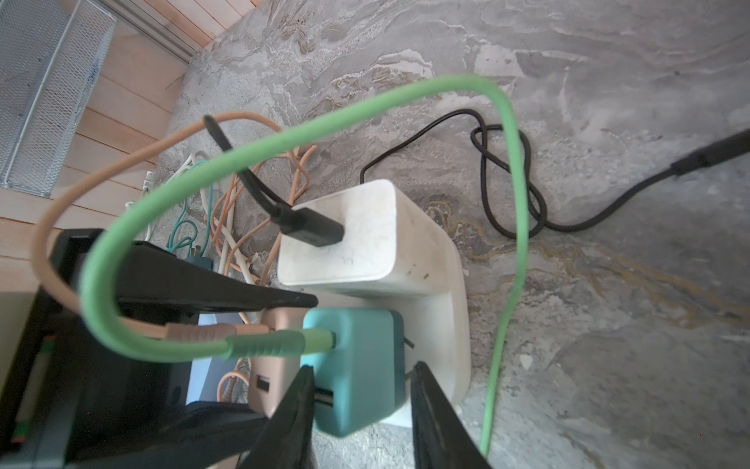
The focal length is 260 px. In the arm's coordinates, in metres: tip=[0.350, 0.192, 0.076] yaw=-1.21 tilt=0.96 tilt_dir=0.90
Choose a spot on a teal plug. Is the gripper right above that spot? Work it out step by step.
Teal plug: pixel (356, 390)
Where the gripper would land: (353, 379)
Error right in the image ≈ 0.003 m
Error up in the image ≈ -0.002 m
Image right, in the arm's axes = (cos(yaw), sin(yaw)) = (cos(-1.21), sin(-1.21)) = (0.353, -0.936)
Image up, in the arm's axes = (-sin(yaw), cos(yaw)) = (0.936, 0.353)
Move = error right · image right + error up · image up = 0.003 · (0.353, -0.936) + (-0.002) · (0.936, 0.353) = (-0.001, -0.004) m
Goal = tip + move = (0.350, 0.192) + (-0.001, -0.004) = (0.349, 0.188) m
Distance to move = √((-0.001)² + (-0.004)²) = 0.004 m
Lined up (within 0.02 m)? 0.004 < 0.02, so yes
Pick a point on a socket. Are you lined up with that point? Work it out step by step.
Socket: pixel (456, 324)
Where the gripper would land: (353, 379)
Error right in the image ≈ 0.027 m
Error up in the image ≈ 0.017 m
Image right, in the arm's axes = (cos(yaw), sin(yaw)) = (cos(-1.21), sin(-1.21)) = (0.353, -0.936)
Image up, in the arm's axes = (-sin(yaw), cos(yaw)) = (0.936, 0.353)
Move = error right · image right + error up · image up = 0.027 · (0.353, -0.936) + 0.017 · (0.936, 0.353) = (0.025, -0.019) m
Goal = tip + move = (0.350, 0.192) + (0.025, -0.019) = (0.375, 0.173) m
Distance to move = √(0.025² + (-0.019)²) = 0.031 m
Lined up (within 0.02 m)? 0.031 ≥ 0.02, so no
